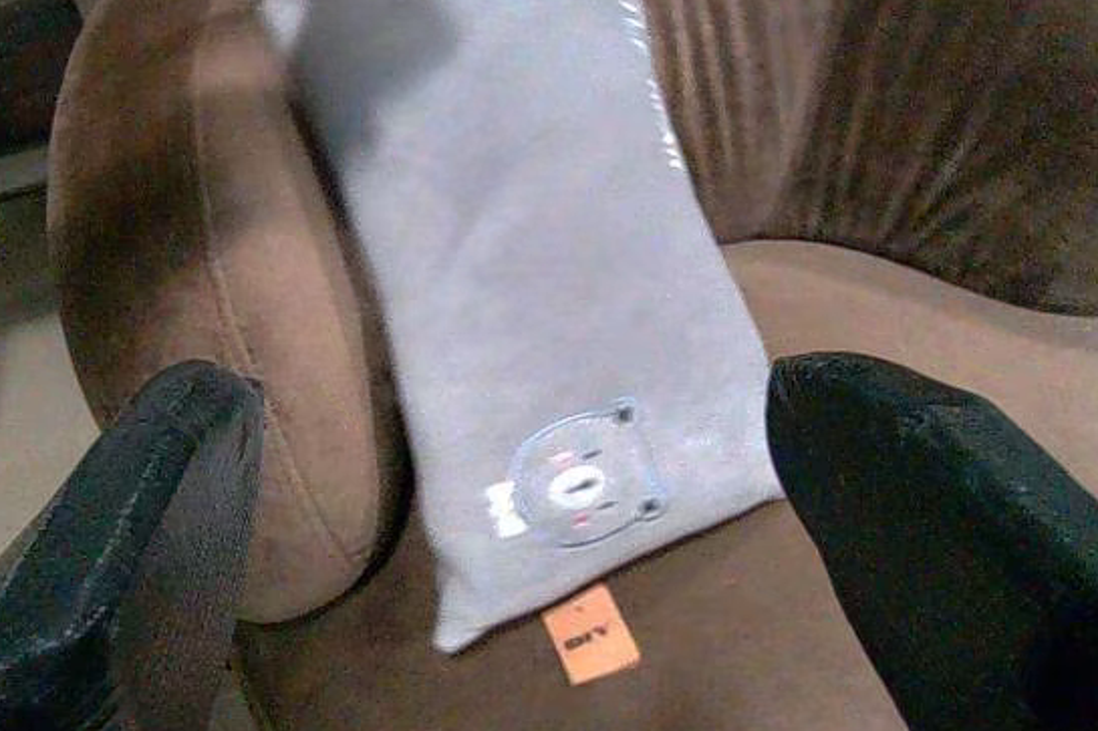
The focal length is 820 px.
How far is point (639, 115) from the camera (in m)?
0.521
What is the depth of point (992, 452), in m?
0.069
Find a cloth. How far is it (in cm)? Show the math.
Location: (581, 361)
Edge pixels: (382, 296), (695, 204)
Size in the image = √((695 − 382)² + (296 − 204)²) = 326 px
Actual size ≈ 21.0 cm
Depth = focal length × actual size / size in the image = 820 × 21.0 / 326 = 52.8 cm
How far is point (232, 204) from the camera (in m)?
0.464
